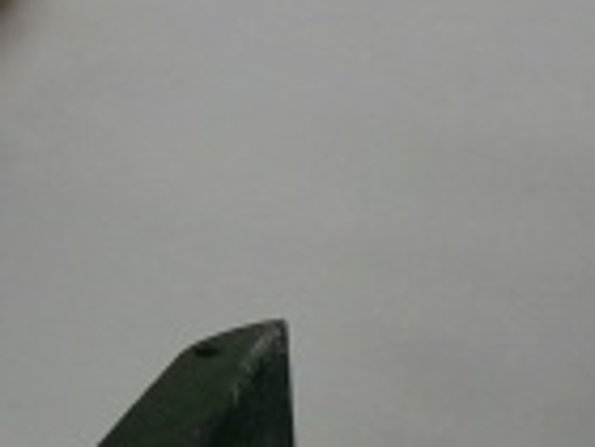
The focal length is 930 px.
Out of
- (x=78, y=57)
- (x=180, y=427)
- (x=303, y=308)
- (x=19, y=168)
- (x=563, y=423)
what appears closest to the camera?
(x=180, y=427)

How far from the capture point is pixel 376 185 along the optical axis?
17.9cm

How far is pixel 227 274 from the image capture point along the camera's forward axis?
17.3 centimetres

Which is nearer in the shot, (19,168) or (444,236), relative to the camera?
(444,236)

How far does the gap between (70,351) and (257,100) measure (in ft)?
0.215

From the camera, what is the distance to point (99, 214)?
19.0 centimetres

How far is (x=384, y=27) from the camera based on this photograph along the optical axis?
20.9 cm

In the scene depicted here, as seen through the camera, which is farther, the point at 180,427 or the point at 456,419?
the point at 456,419

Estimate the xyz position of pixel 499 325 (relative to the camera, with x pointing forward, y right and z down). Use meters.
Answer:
(0.152, 0.034, 0.017)

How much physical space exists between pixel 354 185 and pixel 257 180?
0.064ft

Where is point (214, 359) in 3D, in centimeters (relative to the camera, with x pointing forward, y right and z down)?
(8.9, -0.7, 1.3)

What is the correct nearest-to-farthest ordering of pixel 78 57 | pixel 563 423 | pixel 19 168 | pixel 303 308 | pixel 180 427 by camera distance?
pixel 180 427
pixel 563 423
pixel 303 308
pixel 19 168
pixel 78 57

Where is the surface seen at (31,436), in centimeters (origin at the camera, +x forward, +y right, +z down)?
(16.0, -4.2, 3.5)

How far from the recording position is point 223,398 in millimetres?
81

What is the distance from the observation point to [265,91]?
0.668ft

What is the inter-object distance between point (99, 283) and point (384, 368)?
5.7 cm

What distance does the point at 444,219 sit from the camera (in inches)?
6.69

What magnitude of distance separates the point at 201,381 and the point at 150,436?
0.010 metres

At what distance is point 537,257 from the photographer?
159 millimetres

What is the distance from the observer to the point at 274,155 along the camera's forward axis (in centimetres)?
19.0

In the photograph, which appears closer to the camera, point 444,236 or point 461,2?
point 444,236

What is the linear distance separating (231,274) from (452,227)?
4.1 cm
